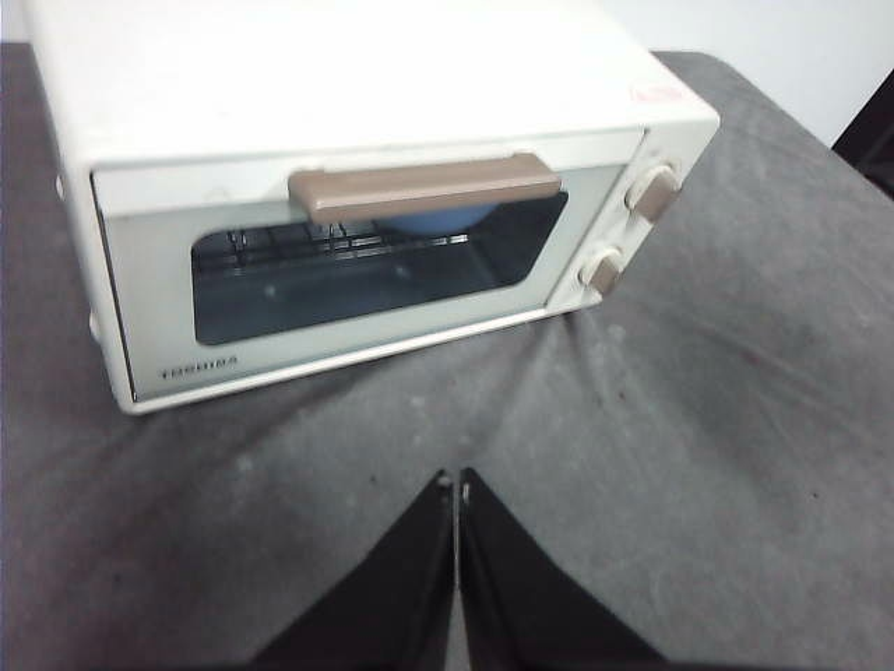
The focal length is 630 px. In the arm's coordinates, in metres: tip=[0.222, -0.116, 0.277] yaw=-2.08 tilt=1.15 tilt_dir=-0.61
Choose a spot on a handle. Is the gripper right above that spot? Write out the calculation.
Handle: pixel (389, 192)
Going straight down, the gripper lands: below the image
Gap right in the image ≈ -0.020 m
Gap up in the image ≈ 0.174 m
Image right, in the arm's axes = (cos(yaw), sin(yaw)) = (cos(-2.08), sin(-2.08)) = (-0.487, -0.873)
Image up, in the arm's axes = (-sin(yaw), cos(yaw)) = (0.873, -0.487)
Move = gap right × image right + gap up × image up = -0.020 × (-0.487, -0.873) + 0.174 × (0.873, -0.487) = (0.162, -0.067) m
Goal = tip + move = (0.222, -0.116) + (0.162, -0.067) = (0.384, -0.183) m
Distance to move = √(0.162² + (-0.067)²) = 0.175 m
Lined up (within 0.02 m)? 0.175 ≥ 0.02, so no
